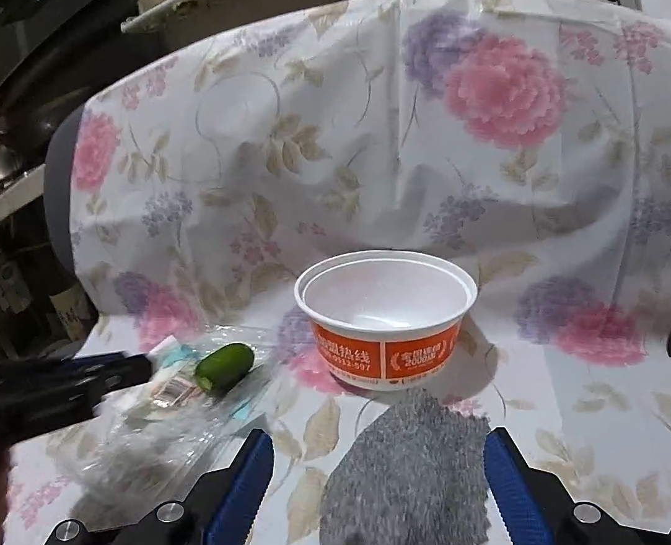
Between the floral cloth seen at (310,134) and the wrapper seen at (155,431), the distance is 29.2 cm.
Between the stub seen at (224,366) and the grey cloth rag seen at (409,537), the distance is 21.7 cm.
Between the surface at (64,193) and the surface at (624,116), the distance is 67.6 cm.
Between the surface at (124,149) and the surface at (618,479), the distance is 57.7 cm.
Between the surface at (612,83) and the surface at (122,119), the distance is 53.1 cm.
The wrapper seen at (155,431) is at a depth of 27.6 cm.
